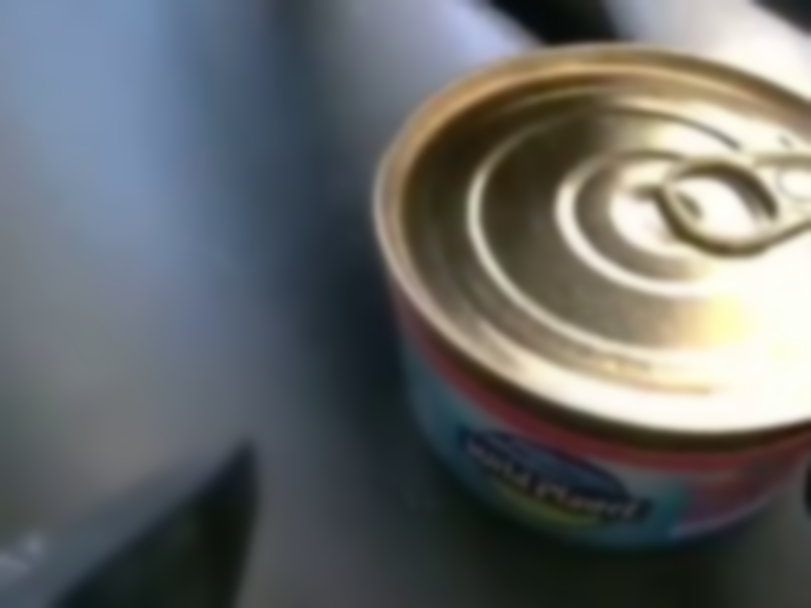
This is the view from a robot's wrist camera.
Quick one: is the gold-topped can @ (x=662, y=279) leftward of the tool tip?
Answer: No.
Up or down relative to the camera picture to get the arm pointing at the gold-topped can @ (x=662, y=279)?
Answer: Up.
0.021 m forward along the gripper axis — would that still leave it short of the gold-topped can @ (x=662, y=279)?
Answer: No.
